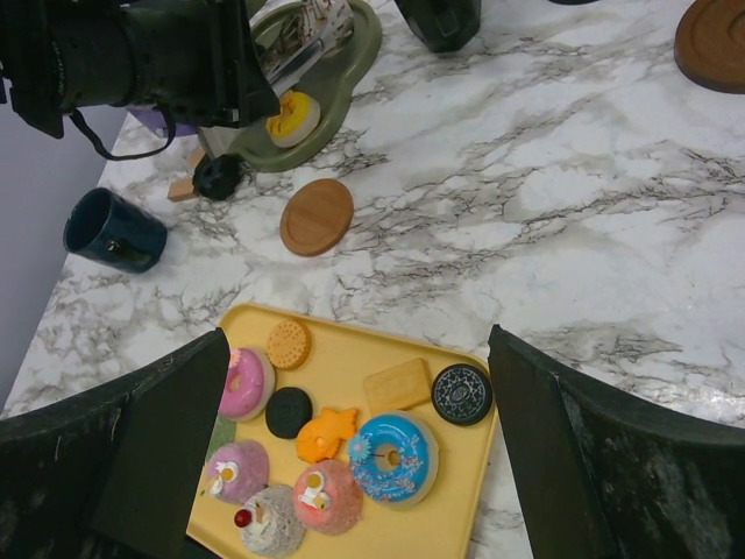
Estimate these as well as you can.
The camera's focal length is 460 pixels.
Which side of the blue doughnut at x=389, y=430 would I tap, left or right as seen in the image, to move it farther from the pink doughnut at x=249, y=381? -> left
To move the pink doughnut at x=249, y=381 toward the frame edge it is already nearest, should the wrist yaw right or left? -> right
